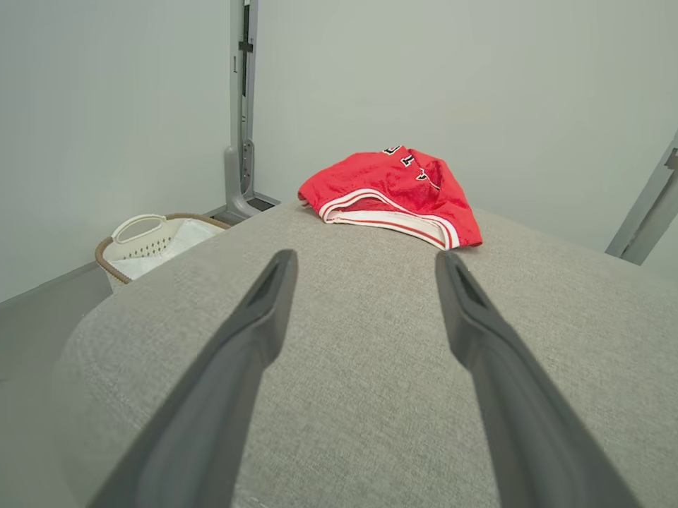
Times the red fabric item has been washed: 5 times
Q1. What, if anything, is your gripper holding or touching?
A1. My gripper isn't holding anything.

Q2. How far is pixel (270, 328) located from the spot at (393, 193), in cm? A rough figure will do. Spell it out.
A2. thirty-nine centimetres

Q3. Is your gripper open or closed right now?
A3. It is open.

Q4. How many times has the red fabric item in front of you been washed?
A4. The red fabric item has been washed 5 times.

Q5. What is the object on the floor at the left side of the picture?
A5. It is a laundry-style basket with a pale handle and a white lining or cloth inside.

